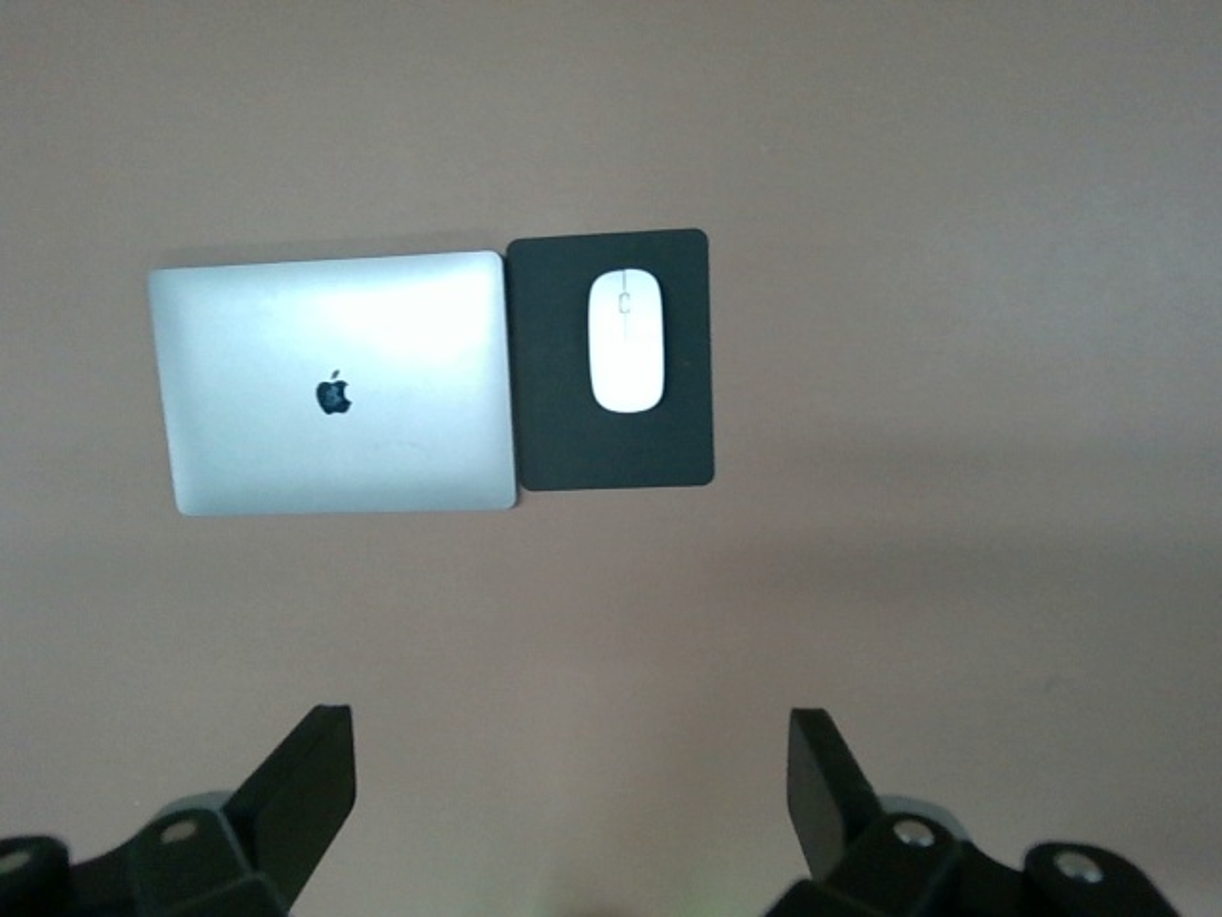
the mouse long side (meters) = 0.11
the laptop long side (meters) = 0.30
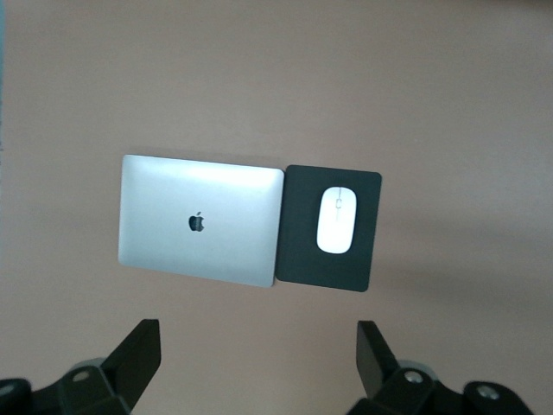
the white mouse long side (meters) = 0.11
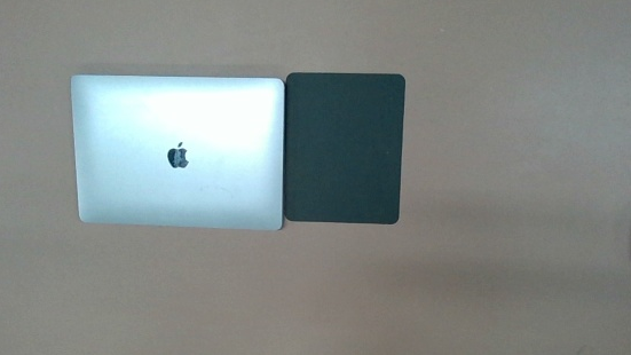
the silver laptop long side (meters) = 0.30
